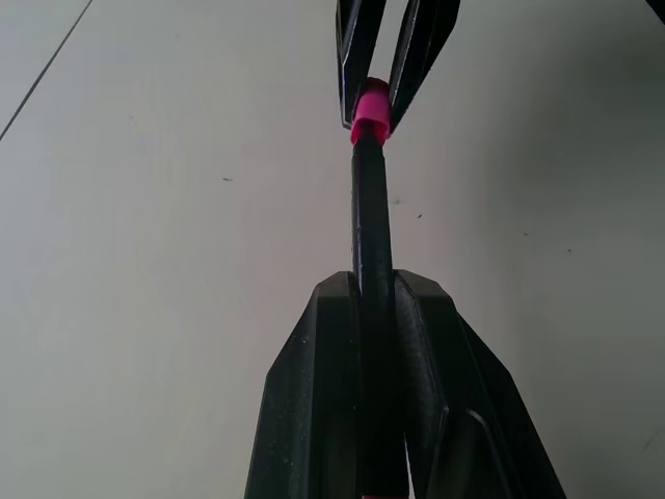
estimated 3D distance, the marker at 371,222 to point 96,259: 0.13 metres
distance between point 248,251 and point 528,246: 0.12 metres
depth margin point 96,259 over the marker at 371,222: 0.07 metres
less depth (point 181,377 vs point 363,194): point 363,194
depth to point 248,251: 0.17 metres
additional distance point 528,246 beyond point 153,357: 0.02 metres
